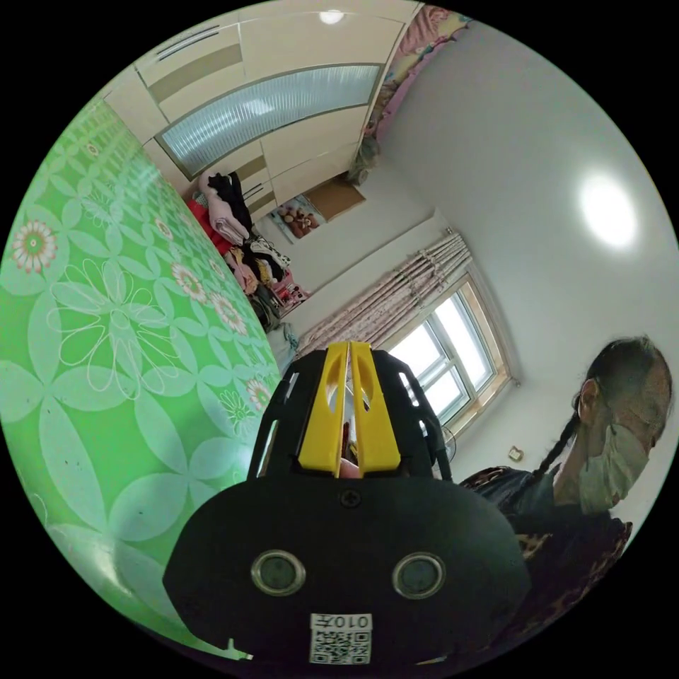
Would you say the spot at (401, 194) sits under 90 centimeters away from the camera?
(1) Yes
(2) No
(2) No
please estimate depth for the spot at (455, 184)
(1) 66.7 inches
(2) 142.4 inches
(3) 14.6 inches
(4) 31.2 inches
(1) 66.7 inches
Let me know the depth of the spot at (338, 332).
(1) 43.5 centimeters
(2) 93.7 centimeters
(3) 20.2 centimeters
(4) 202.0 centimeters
(4) 202.0 centimeters
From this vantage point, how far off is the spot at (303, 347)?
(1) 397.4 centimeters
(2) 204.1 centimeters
(2) 204.1 centimeters
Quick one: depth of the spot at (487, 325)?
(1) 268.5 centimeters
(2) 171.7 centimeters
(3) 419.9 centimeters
(1) 268.5 centimeters
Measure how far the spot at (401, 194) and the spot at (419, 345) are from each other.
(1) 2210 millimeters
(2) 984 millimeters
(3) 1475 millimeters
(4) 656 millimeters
(1) 2210 millimeters
